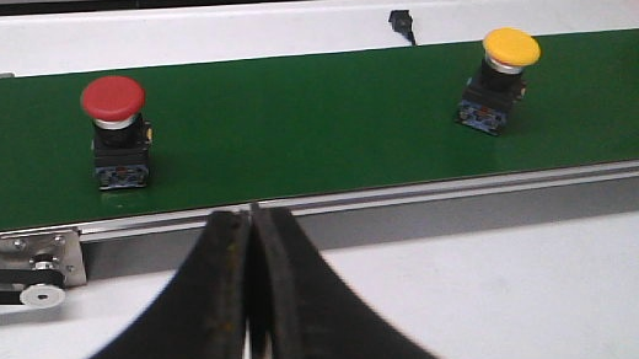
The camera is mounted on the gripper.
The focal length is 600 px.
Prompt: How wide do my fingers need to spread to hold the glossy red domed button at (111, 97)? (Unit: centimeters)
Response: ~3.7 centimeters

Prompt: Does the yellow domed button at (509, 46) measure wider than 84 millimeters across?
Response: no

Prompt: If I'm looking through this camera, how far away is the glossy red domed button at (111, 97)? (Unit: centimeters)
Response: ~37.2 centimeters

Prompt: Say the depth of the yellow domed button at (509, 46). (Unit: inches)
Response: ~16.5 inches

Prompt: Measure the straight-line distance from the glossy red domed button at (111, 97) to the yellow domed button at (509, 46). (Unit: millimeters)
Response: ~272 millimeters

